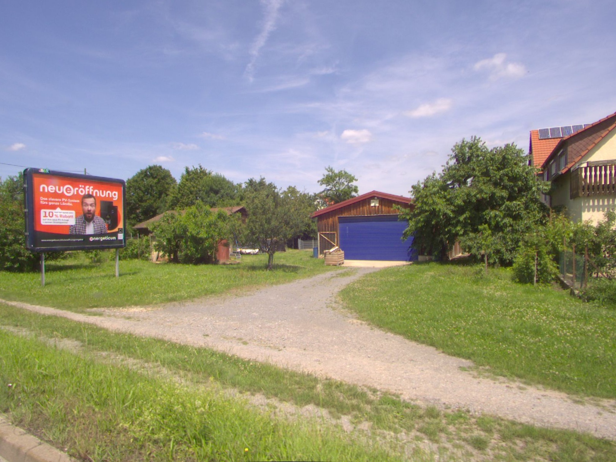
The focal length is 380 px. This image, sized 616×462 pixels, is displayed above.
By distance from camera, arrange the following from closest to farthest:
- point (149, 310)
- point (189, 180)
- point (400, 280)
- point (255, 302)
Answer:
point (149, 310)
point (255, 302)
point (400, 280)
point (189, 180)

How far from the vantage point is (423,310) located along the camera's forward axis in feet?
28.4

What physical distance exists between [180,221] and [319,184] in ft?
137

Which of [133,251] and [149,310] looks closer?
[149,310]

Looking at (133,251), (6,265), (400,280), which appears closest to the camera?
(400,280)

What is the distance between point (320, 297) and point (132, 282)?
7.12 meters

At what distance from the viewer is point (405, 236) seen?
23003 mm

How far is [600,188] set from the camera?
15875mm

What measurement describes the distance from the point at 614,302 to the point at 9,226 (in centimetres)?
2260

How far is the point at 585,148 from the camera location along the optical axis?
1925cm

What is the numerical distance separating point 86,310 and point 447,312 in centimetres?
879

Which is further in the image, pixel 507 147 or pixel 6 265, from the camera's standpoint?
pixel 507 147

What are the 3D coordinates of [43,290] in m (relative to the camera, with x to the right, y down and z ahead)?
(-8.61, 1.87, 11.81)

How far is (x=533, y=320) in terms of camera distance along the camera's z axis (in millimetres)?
7968

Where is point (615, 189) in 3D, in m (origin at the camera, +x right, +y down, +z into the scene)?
(12.13, -1.55, 15.66)

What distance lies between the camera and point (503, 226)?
19418mm

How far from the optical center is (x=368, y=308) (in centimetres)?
939

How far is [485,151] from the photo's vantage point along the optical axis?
66.1 feet

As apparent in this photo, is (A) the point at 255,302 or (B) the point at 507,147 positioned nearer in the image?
(A) the point at 255,302

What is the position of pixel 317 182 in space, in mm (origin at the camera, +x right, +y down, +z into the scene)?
(1421, -7618, 62022)

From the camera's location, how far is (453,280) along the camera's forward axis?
14.0 m

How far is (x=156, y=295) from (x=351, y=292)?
245 inches

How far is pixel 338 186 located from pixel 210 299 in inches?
1945
